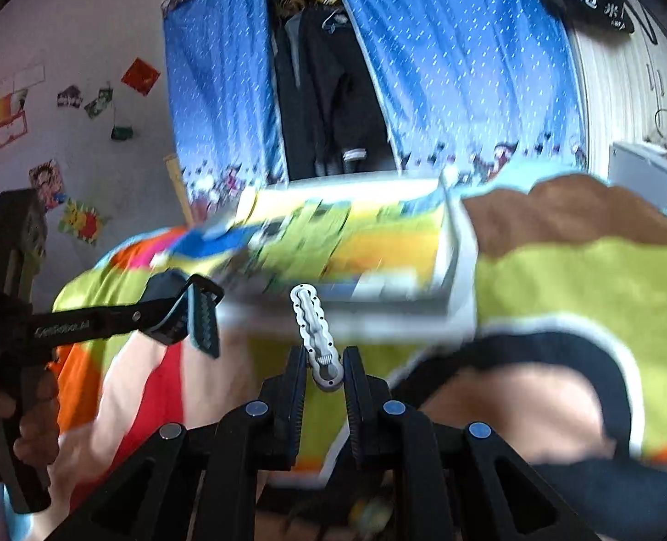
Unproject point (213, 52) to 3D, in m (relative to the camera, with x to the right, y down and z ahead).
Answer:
(-0.476, -0.899, 0.815)

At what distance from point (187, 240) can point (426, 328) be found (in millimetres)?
345

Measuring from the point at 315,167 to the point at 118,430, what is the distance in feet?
3.245

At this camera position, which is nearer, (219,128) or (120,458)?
(120,458)

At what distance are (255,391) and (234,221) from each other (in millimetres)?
307

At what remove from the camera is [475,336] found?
195mm

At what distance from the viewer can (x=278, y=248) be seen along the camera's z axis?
350mm

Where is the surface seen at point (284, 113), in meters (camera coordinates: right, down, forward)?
(-0.170, -0.567, 0.894)

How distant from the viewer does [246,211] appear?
1.485 ft

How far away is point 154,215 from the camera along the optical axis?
2037 millimetres

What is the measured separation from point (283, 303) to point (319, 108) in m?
0.848

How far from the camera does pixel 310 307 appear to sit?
0.133 m

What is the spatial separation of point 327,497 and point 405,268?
0.209 meters

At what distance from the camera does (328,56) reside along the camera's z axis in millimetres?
746

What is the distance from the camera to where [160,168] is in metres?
2.012

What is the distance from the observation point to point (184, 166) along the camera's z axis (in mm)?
1155

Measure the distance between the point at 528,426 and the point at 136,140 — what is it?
105.56 inches

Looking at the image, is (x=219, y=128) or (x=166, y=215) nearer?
(x=219, y=128)

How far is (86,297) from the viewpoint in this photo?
0.455 meters

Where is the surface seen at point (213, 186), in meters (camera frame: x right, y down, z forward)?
(-0.566, -0.403, 1.210)

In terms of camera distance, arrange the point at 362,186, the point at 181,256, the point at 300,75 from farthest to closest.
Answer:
the point at 300,75
the point at 362,186
the point at 181,256

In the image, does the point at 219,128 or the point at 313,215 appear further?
the point at 219,128

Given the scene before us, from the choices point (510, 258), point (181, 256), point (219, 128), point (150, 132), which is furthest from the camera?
point (150, 132)
